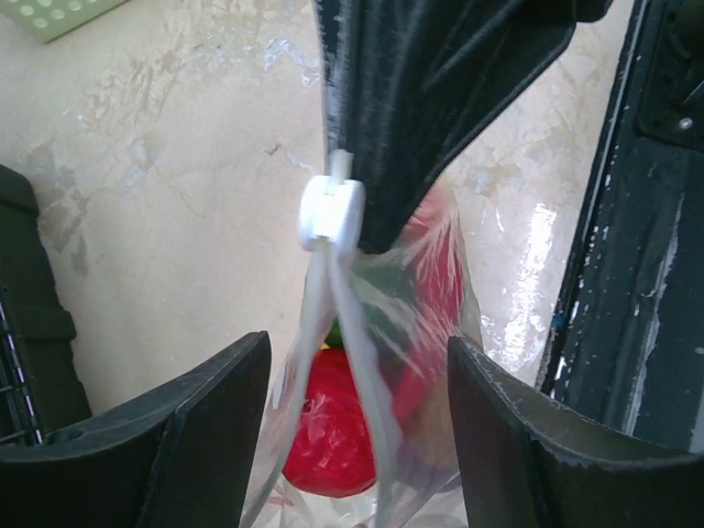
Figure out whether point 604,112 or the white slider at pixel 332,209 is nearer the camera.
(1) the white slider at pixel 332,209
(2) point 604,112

1

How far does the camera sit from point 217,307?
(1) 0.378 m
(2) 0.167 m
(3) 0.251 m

1

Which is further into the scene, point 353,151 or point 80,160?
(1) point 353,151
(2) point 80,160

2

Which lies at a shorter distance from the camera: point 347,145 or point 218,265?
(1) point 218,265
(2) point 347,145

2

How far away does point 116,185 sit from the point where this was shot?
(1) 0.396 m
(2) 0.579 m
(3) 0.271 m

1

